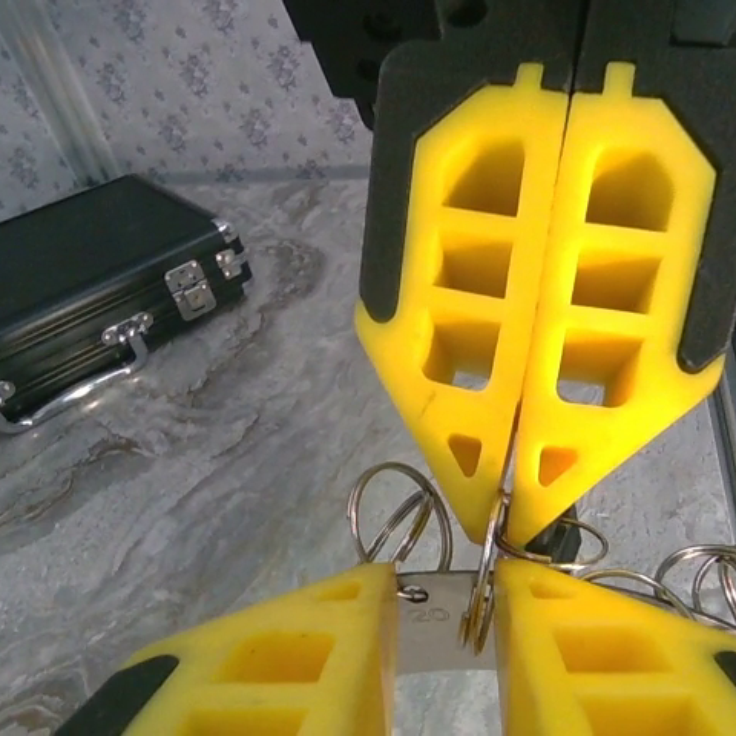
Projected onto the approach axis, the distance from the fingertips to the black latched case at [54, 299] comes to 29.9 cm.
To line the gripper up with the black latched case at [54, 299], it needs to move 25.1 cm to the left.
